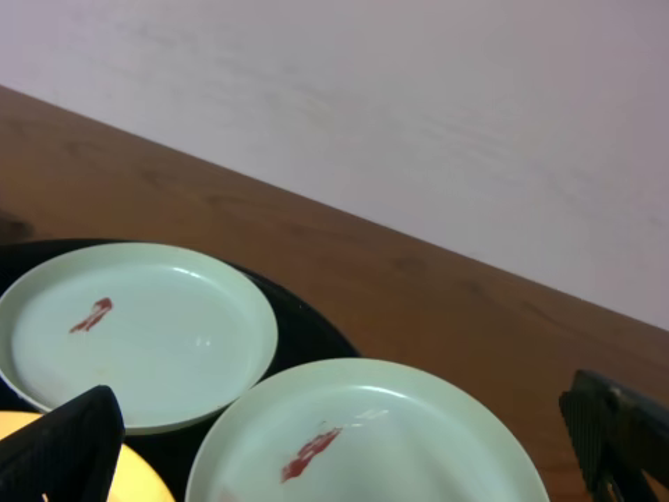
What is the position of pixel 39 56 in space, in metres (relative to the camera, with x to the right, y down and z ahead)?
(-0.403, -0.266, 0.608)

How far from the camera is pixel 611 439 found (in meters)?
0.081

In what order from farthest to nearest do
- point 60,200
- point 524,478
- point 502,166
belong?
point 502,166
point 60,200
point 524,478

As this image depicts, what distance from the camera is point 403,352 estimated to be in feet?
1.287

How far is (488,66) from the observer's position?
51.1 cm

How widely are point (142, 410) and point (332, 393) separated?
0.387 ft

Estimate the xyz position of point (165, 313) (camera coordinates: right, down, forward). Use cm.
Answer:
(-12.8, 4.7, 33.9)

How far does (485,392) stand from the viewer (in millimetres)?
378

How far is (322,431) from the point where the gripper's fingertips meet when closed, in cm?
20.0

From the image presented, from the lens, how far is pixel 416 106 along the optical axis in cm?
54.7

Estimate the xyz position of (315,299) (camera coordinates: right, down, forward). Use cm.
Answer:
(-1.8, 4.5, 42.1)

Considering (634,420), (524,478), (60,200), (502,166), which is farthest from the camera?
(502,166)

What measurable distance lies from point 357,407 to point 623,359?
35.4 cm

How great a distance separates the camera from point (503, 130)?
537 mm

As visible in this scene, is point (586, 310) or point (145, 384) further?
point (586, 310)

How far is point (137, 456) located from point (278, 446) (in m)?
0.078

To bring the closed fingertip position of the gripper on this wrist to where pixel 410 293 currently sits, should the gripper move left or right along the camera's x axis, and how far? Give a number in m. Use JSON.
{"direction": "right", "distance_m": 0.081}

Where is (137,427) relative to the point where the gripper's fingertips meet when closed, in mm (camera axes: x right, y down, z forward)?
(-105, 60, 146)

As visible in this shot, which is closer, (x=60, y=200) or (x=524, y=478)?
(x=524, y=478)

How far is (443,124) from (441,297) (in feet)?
0.699

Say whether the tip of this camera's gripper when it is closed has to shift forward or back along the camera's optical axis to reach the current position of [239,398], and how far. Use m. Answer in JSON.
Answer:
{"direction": "forward", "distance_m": 0.174}

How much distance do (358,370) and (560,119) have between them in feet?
1.292

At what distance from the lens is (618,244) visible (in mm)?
564

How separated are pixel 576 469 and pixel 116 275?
379mm

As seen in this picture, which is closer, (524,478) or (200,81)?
(524,478)

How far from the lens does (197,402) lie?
281mm

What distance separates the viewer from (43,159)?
49.4cm
